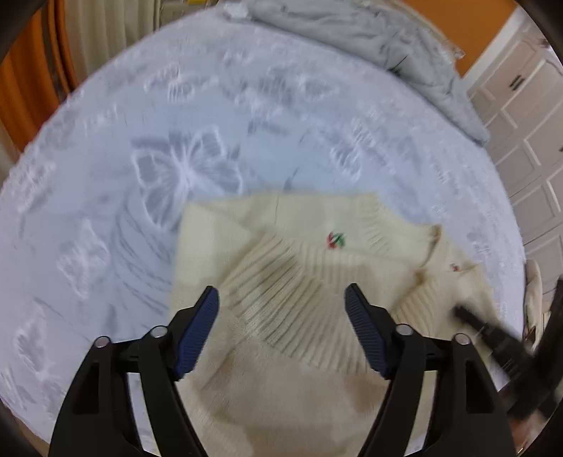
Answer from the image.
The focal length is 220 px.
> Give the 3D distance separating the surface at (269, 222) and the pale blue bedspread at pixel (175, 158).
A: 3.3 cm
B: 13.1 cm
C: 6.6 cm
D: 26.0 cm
B
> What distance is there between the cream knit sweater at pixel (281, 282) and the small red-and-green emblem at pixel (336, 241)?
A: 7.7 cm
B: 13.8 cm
A
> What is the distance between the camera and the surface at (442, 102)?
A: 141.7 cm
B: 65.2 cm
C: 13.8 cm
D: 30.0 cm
B
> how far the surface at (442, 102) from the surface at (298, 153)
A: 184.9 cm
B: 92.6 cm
B
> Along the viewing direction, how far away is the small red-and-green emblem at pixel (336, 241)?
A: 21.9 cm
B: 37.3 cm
A
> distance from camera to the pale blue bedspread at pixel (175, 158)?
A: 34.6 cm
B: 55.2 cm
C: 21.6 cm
C
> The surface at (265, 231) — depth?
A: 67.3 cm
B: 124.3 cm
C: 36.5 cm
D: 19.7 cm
D
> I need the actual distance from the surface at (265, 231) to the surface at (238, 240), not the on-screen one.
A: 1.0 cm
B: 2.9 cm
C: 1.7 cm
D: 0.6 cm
B
